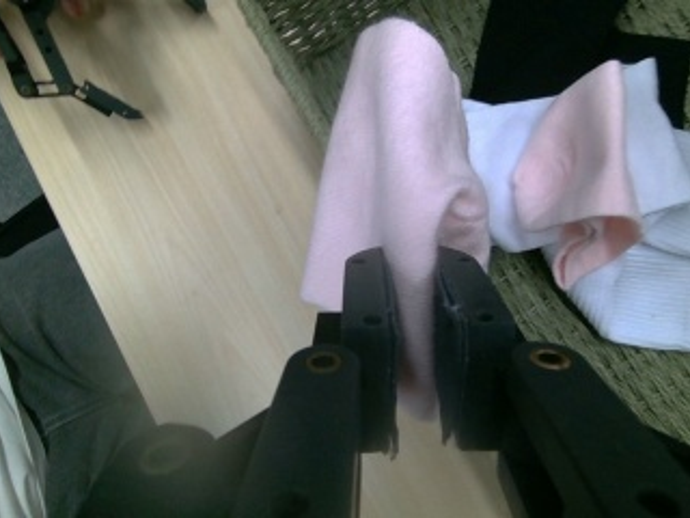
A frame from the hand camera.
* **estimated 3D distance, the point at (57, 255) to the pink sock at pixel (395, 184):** 43.7 centimeters.
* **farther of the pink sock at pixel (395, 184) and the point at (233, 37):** The point at (233, 37).
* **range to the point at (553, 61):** 27.2 centimeters.
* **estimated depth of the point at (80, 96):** 31.6 centimeters.
